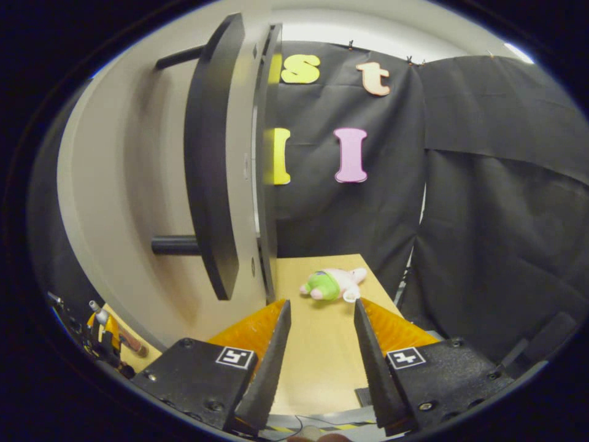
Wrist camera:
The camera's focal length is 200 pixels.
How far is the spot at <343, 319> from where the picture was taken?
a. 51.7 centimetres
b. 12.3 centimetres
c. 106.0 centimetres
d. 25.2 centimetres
a

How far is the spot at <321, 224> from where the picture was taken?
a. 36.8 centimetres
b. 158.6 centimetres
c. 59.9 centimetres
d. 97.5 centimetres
d

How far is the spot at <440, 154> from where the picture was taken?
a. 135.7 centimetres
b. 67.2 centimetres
b

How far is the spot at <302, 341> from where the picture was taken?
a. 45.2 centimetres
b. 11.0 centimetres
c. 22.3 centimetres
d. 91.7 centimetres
a

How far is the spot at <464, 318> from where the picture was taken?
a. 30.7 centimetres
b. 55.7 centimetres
b

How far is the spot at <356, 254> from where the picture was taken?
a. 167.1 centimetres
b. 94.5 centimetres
b

